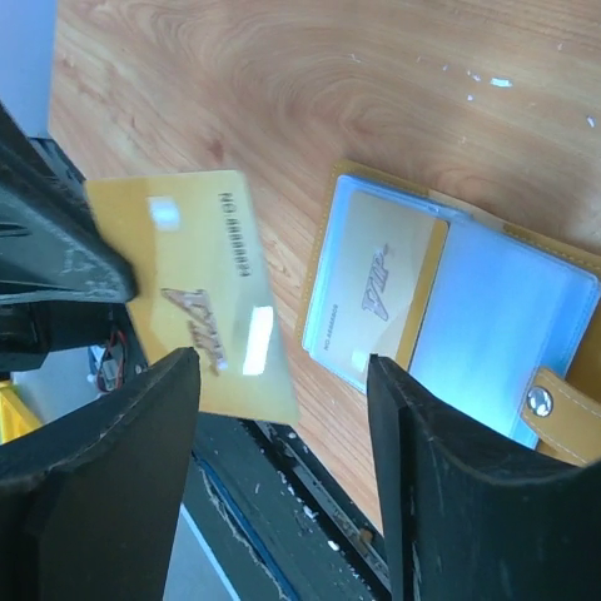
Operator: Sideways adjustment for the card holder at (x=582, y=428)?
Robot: 3.5 inches to the right, more or less.
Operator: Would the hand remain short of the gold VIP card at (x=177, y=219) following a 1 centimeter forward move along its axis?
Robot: yes
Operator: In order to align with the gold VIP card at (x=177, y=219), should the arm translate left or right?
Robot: For the gold VIP card at (x=177, y=219), it's left.
